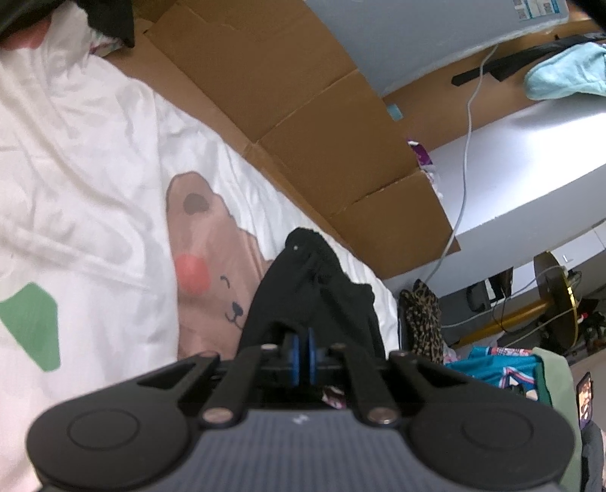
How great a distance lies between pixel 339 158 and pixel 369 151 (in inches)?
2.23

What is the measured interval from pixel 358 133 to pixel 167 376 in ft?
1.555

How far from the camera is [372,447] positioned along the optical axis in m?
0.048

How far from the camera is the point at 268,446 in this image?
5.0 centimetres

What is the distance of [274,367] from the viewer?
0.103 meters

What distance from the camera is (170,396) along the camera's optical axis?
6.5 centimetres

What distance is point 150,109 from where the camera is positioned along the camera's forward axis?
0.748 feet

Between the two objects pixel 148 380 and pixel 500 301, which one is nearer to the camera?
pixel 148 380

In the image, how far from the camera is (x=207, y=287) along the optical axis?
24.1 cm

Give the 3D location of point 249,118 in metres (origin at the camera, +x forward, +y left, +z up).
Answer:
(0.433, 0.090, 0.260)

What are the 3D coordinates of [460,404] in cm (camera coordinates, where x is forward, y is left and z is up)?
(5.8, -4.2, -3.6)

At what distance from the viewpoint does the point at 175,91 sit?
33.4 centimetres

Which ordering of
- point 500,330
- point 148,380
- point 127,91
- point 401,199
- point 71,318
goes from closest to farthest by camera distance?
point 148,380 < point 71,318 < point 127,91 < point 401,199 < point 500,330

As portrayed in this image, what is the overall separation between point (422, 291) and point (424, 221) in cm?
20.0

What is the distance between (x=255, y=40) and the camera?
0.334 m

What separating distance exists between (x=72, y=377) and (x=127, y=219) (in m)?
0.125

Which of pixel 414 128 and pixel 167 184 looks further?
pixel 414 128

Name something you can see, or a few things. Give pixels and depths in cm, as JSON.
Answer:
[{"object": "bear-print bedsheet", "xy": [114, 159], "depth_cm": 18.4}, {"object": "white printed bedsheet", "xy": [95, 159], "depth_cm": 16.8}, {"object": "brown flattened cardboard", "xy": [303, 125], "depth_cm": 44.0}]
